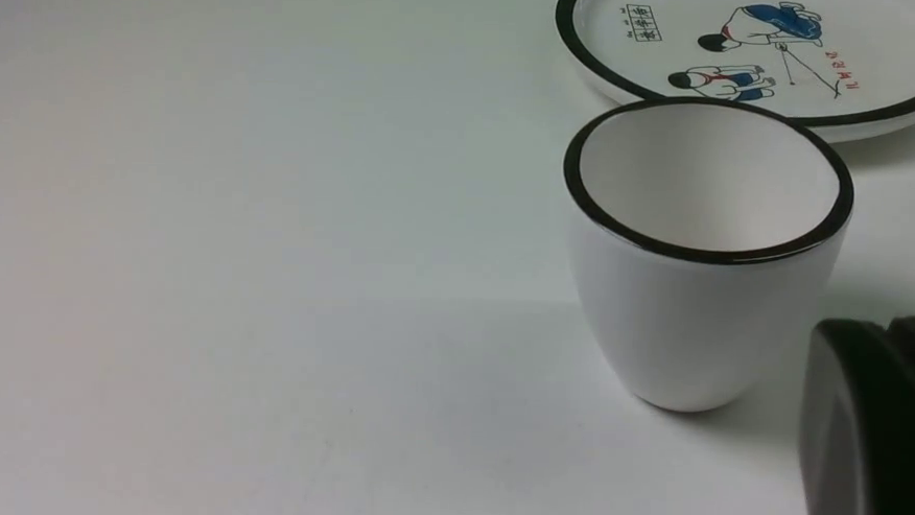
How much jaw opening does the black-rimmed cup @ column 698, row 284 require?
approximately 7.1 cm
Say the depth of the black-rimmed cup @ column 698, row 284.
approximately 23.0 cm
